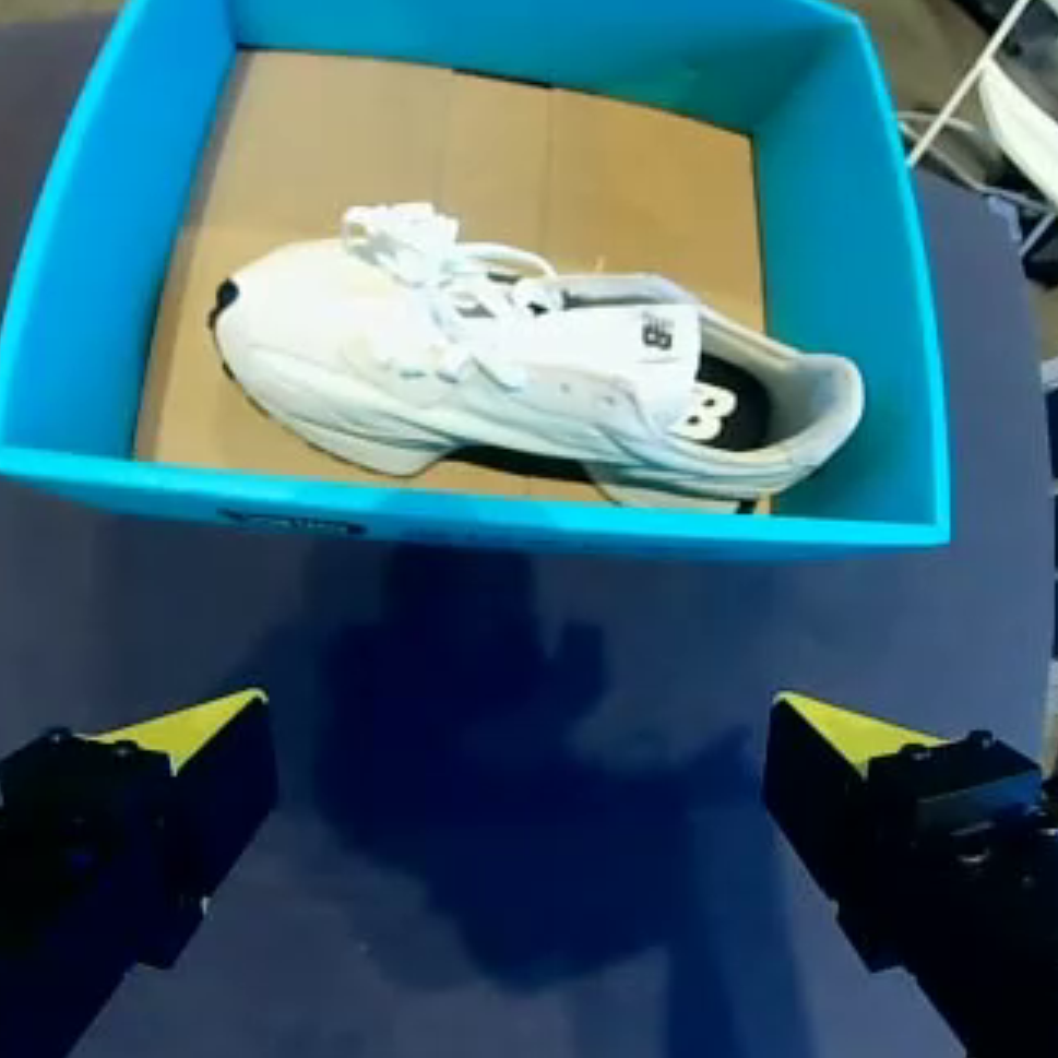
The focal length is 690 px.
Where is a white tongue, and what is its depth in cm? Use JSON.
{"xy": [650, 345], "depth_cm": 25.8}
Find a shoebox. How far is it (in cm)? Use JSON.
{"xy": [597, 93], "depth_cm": 40.8}
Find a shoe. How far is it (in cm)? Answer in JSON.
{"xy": [401, 345], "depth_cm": 27.1}
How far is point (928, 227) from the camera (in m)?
0.478
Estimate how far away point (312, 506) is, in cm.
19.9
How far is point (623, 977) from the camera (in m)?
0.320
